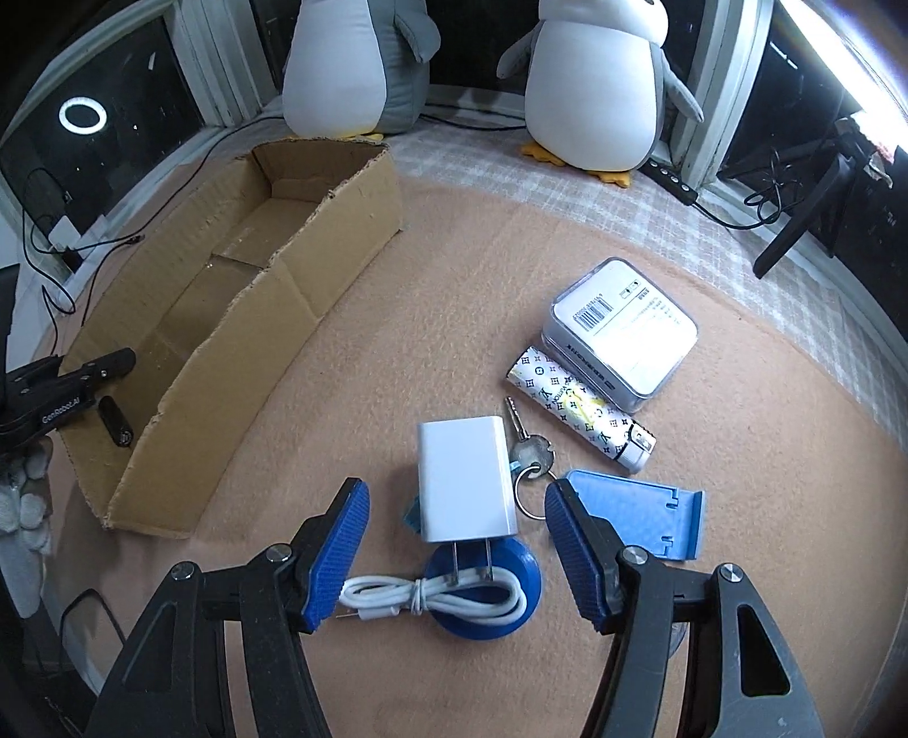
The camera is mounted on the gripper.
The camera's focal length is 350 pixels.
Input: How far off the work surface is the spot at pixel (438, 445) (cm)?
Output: 3.5 cm
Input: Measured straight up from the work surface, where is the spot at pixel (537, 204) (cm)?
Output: 0.0 cm
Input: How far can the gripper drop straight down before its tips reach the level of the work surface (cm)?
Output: 2.9 cm
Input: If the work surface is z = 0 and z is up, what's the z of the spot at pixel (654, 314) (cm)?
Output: 2.5 cm
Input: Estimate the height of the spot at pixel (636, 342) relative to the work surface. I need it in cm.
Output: 2.5 cm
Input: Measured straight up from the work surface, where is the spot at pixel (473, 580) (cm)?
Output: 2.3 cm
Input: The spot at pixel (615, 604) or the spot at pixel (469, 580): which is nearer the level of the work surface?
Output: the spot at pixel (469, 580)
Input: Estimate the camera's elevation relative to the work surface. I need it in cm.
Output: 16.2 cm
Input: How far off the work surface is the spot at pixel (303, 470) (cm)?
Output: 0.0 cm
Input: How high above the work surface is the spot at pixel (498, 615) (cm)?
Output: 2.4 cm
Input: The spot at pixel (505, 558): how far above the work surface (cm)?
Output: 1.6 cm
